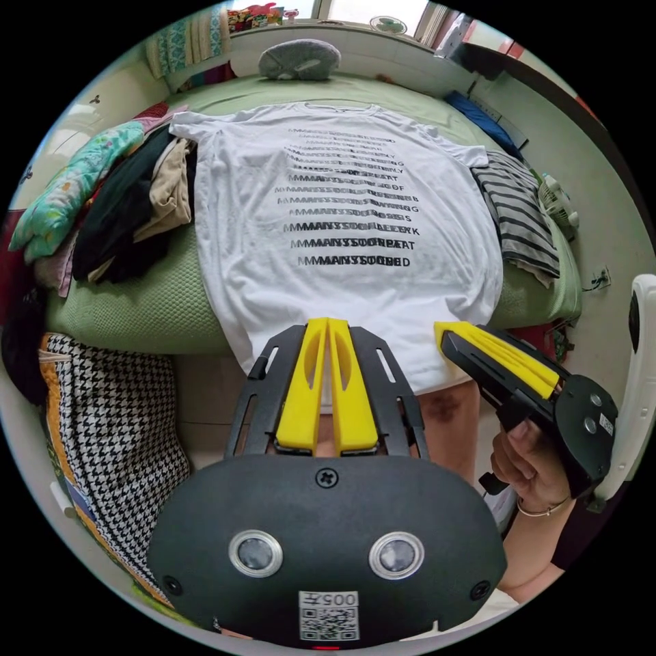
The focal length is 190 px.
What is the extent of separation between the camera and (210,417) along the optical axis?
2.167ft

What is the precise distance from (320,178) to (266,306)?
256 mm

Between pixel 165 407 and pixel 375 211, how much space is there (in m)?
0.885

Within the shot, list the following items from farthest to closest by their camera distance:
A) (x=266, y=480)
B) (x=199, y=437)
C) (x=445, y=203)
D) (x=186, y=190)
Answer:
(x=199, y=437), (x=445, y=203), (x=186, y=190), (x=266, y=480)

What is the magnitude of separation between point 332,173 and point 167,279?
0.349 metres

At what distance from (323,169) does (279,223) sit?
15.7cm

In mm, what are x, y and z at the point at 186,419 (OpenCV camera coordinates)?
(-624, 372, 637)

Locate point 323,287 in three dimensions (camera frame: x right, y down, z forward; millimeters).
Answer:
(-11, -66, 271)

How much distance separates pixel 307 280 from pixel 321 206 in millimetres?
134

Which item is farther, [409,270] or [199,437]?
[199,437]

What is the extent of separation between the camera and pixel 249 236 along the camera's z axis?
0.862ft

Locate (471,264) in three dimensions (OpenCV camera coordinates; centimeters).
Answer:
(26.6, -13.1, 29.3)

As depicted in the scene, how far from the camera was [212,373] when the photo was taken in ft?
2.255

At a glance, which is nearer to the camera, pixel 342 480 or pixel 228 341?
pixel 342 480

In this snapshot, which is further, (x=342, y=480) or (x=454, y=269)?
(x=454, y=269)

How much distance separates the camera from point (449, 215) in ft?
0.981

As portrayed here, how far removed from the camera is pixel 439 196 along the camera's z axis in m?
0.306

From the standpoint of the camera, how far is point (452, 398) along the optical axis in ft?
0.637

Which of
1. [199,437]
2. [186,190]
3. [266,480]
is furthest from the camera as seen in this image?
[199,437]

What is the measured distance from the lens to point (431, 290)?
0.945 feet

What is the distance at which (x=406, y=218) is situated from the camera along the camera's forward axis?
0.286 m

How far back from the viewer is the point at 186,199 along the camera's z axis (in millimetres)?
212

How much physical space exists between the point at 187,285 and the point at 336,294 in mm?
236
